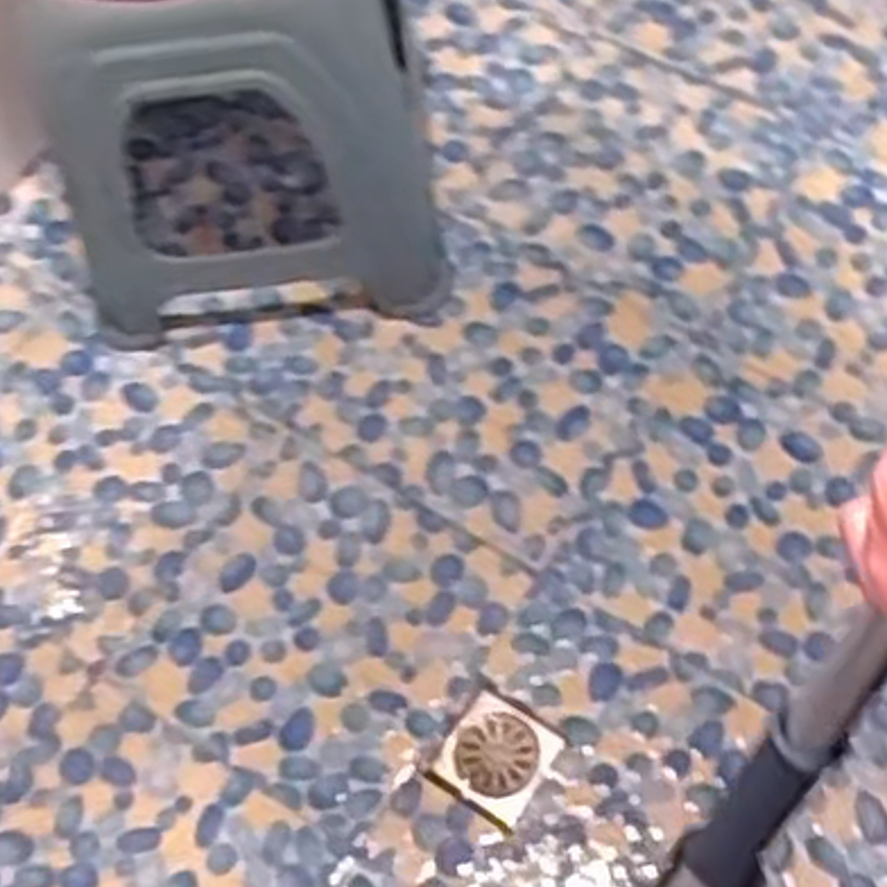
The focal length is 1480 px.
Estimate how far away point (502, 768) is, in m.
1.302
